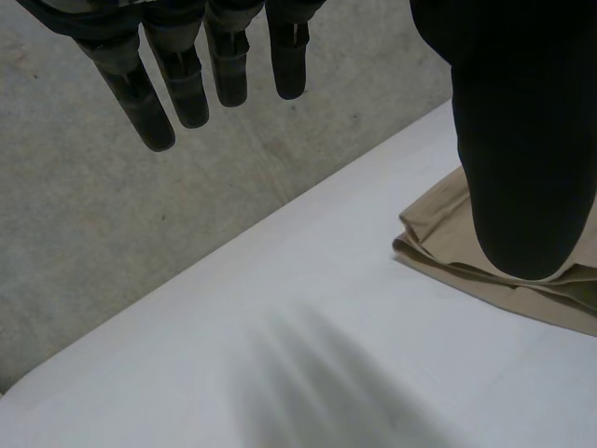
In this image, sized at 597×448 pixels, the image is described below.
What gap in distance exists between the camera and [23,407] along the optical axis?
47.2 centimetres

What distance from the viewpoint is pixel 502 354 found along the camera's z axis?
224mm

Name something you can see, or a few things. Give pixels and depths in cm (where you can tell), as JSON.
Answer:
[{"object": "shorts", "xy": [438, 224]}, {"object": "worktop", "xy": [280, 304], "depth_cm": 39.5}]

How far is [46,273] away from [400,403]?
1.939ft

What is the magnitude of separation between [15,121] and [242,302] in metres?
0.440

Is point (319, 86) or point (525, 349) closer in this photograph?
point (525, 349)

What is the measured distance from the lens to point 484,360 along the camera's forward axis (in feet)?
0.740

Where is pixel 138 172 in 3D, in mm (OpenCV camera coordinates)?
(-270, -92, 611)

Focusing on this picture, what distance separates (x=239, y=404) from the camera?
284mm

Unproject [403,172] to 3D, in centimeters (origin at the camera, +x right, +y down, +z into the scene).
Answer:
(16.3, -8.6, 57.5)

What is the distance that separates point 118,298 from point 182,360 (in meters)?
0.315

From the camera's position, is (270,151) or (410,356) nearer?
(410,356)

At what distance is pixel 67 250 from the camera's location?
0.590 meters

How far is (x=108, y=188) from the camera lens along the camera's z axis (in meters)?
0.598

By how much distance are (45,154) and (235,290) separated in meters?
0.370

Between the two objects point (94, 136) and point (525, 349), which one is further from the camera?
point (94, 136)

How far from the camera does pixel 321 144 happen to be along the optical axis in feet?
2.392

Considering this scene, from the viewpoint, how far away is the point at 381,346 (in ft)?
0.892
